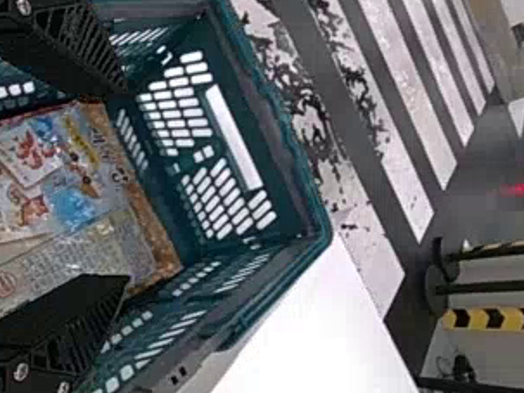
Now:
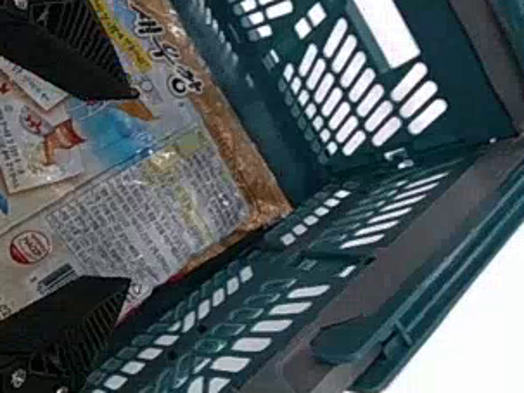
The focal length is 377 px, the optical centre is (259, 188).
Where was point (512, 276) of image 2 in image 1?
[327, 333]
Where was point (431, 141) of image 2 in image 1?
[268, 234]
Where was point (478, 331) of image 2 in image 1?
[303, 374]
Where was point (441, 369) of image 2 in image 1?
out of view
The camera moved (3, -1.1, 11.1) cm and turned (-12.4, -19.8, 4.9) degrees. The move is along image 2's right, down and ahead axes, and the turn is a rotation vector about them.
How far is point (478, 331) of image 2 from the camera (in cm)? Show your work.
Same point in image 1: (303, 374)
Lens distortion: small
With the camera's turn undone = (303, 374) rotated by (12.4, 19.8, -4.9) degrees = (451, 285)
Disparity in y = 285 - 331 = -46 px
Pixels from centre = 285 - 188 = 97 px
Depth = (focal length * move down - pixels from centre * move ahead) / disparity = (377 * (-1.1) - 97 * 11.1) / (-46) = (-414.7 - 1076.7) / (-46) = -1491.4 / (-46) = 32.4 cm
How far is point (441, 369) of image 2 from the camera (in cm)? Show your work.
Same point in image 1: out of view, so can't triangulate
Depth by eye ~ 30.4 cm
